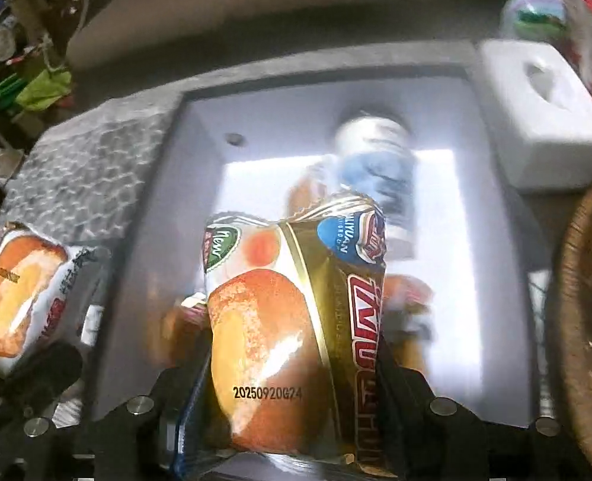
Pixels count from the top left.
How far apart are the wicker basket at (589, 262) and the white tissue box at (542, 120) in real space, point to point?
=> 0.141 m.
I want the one farther from the camera, the wicker basket at (589, 262) or point (66, 258).
=> The wicker basket at (589, 262).
Which is farther out, the white tissue box at (542, 120) or point (38, 127)?
=> Point (38, 127).
How far is point (522, 50) from where the picture was taken?
=> 0.316 m.
